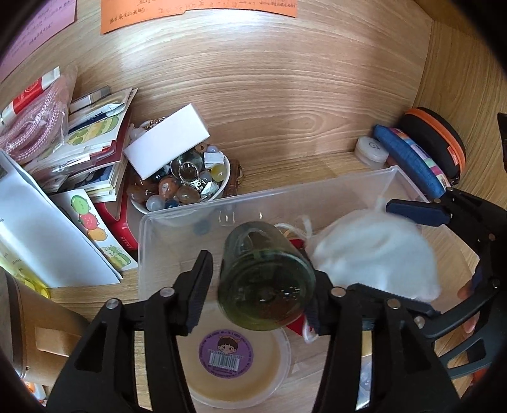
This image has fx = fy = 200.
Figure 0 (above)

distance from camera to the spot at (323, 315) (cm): 6.6
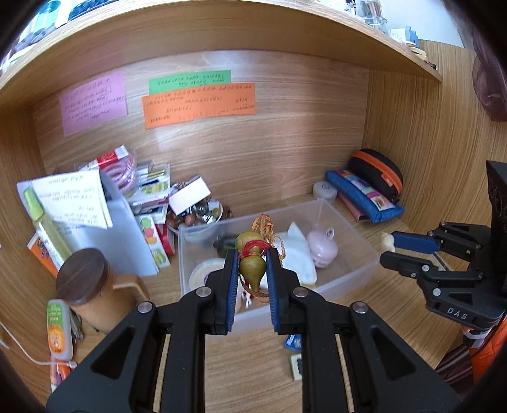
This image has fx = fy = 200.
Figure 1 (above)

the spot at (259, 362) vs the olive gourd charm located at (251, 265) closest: olive gourd charm located at (251, 265)
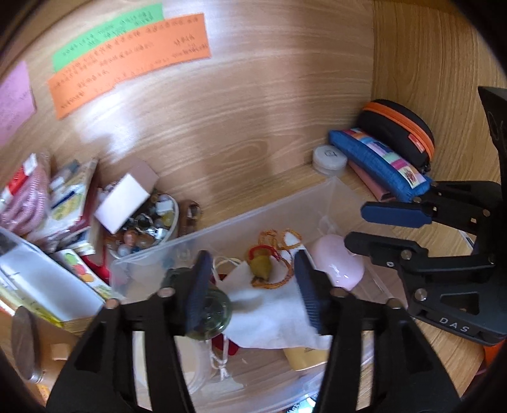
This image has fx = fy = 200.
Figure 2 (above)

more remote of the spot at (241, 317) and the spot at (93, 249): spot at (93, 249)
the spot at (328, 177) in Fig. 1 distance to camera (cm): 47.8
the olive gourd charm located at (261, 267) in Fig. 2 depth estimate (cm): 14.0
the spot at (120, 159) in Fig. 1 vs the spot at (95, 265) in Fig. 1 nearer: spot at (95, 265) in Fig. 1
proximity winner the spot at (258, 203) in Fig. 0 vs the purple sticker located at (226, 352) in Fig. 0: purple sticker located at (226, 352) in Fig. 0
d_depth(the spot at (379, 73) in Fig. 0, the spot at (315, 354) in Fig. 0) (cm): 8.9
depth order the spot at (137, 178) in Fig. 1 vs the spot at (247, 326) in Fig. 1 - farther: spot at (137, 178) in Fig. 1
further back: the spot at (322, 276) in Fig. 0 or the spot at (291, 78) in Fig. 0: spot at (291, 78) in Fig. 0
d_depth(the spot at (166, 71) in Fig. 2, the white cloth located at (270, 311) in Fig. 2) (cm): 4.6
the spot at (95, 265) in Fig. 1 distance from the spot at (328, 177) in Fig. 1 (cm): 51.4
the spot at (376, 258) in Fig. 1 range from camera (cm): 22.1
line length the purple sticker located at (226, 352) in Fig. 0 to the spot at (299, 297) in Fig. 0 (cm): 5.1
